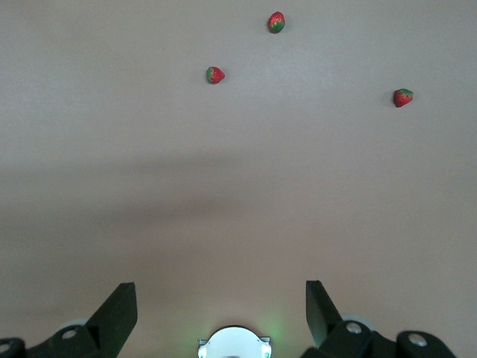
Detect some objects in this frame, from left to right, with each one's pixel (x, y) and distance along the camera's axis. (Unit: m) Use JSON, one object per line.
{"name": "red strawberry", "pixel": [215, 75], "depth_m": 0.572}
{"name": "red strawberry", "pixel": [276, 22], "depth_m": 0.547}
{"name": "red strawberry", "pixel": [402, 97], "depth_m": 0.586}

